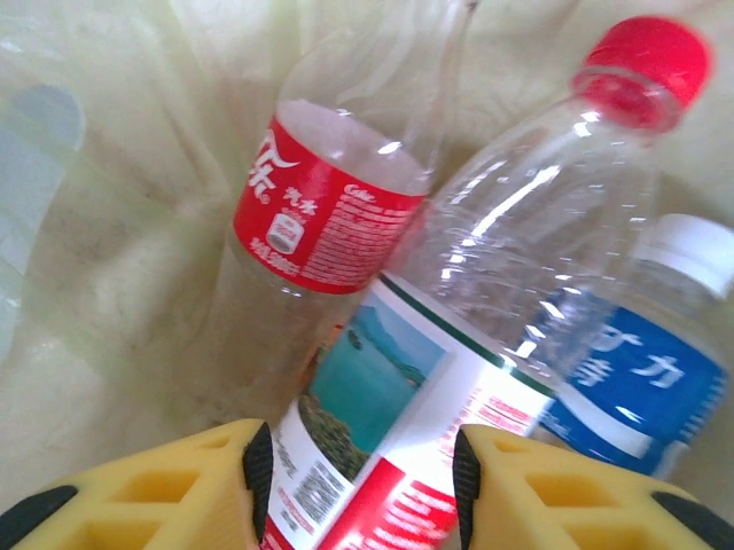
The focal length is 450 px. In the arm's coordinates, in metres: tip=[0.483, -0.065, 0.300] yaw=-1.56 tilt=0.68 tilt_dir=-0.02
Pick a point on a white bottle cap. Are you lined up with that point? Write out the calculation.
White bottle cap: pixel (692, 245)
Where the gripper would land if lowered straight down: (361, 431)
Gap right in the image ≈ 0.112 m
Gap up in the image ≈ 0.057 m
Image right, in the arm's axes = (cos(yaw), sin(yaw)) = (cos(-1.56), sin(-1.56)) = (0.011, -1.000)
Image up, in the arm's axes = (-sin(yaw), cos(yaw)) = (1.000, 0.011)
Move = gap right * image right + gap up * image up = 0.112 * (0.011, -1.000) + 0.057 * (1.000, 0.011) = (0.058, -0.111) m
Goal = tip + move = (0.483, -0.065) + (0.058, -0.111) = (0.541, -0.176) m
Length of the move = sqrt(0.058^2 + (-0.111)^2) = 0.125 m
Lined up (within 0.02 m)? 0.125 >= 0.02, so no
